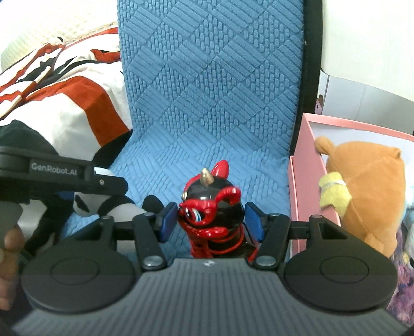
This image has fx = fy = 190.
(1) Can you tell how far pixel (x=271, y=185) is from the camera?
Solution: Around 12.0 in
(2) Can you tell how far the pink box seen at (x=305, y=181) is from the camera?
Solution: Around 8.6 in
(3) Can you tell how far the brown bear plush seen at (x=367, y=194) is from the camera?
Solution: Around 4.2 in
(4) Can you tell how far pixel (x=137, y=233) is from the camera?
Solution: Around 3.0 in
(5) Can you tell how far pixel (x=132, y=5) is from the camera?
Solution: Around 10.0 in
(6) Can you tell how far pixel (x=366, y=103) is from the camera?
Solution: Around 22.1 in
